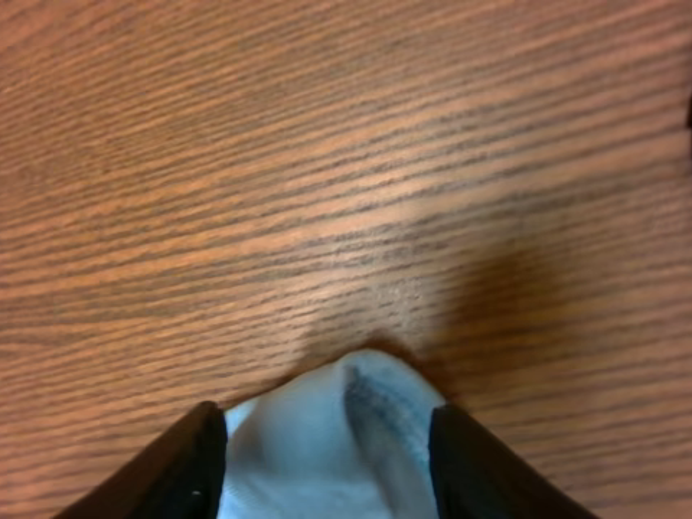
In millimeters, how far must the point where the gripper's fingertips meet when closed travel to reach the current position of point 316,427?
34

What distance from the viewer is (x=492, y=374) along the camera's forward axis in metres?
0.128

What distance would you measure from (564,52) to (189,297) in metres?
0.128

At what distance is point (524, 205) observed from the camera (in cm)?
12.7

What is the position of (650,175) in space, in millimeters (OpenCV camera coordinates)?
(77, -21, 121)

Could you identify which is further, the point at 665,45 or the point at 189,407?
the point at 189,407

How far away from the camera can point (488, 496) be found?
65 millimetres

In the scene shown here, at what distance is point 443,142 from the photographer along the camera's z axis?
0.131 meters

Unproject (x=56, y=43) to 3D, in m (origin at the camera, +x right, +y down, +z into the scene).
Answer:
(-0.101, -0.075, 0.157)

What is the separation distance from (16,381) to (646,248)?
20.2cm

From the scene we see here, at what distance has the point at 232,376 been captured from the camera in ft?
0.469

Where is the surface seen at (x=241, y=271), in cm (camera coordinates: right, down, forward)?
(-3.2, 0.4, 14.3)

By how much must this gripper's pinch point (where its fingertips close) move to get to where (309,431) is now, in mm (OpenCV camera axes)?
(-6, 13, 32)

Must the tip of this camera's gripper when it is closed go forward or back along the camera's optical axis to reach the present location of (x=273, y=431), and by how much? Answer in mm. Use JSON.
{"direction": "forward", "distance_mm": 35}

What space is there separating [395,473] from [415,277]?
2.10 inches

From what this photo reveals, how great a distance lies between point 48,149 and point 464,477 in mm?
165

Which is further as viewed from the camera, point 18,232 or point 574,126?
point 18,232

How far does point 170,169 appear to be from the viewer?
0.148 metres

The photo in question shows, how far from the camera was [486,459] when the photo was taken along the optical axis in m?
0.069

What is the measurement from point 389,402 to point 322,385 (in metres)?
0.019

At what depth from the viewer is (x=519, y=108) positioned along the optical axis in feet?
0.416

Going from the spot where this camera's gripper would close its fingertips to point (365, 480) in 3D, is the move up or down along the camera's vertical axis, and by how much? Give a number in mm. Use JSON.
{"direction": "down", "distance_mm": 26}

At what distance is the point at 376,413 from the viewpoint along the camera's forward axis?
12.7 cm

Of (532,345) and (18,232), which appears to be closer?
(532,345)

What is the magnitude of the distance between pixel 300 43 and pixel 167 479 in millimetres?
122
